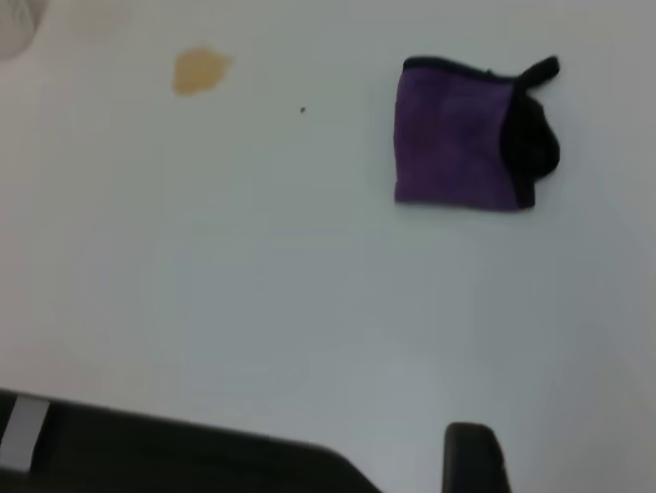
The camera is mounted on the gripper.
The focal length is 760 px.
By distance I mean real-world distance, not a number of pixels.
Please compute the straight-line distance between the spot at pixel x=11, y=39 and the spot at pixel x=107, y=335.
26.0 centimeters

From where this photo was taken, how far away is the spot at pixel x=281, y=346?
49.4 centimeters

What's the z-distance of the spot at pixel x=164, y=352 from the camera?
50.2 centimeters

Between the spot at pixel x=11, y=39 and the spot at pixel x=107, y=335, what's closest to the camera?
the spot at pixel x=107, y=335

